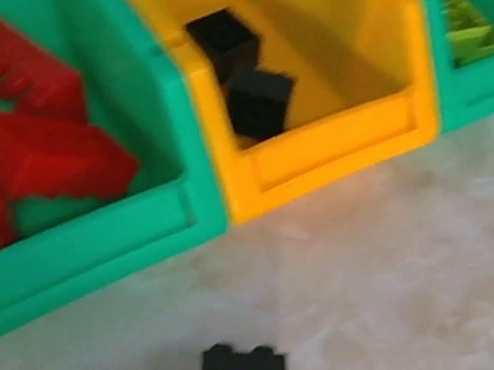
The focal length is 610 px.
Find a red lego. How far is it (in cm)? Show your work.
Position in the image: (25, 75)
Edge pixels: (9, 100), (44, 49)
Size in the image = sqrt((44 - 9)**2 + (100 - 49)**2) = 62 px
Actual size ~ 3.0 cm
Depth = focal length * actual size / size in the image = 610 * 3.0 / 62 = 29.5 cm
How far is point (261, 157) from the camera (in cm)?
25.7
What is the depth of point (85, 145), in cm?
26.1
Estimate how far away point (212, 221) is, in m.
0.25
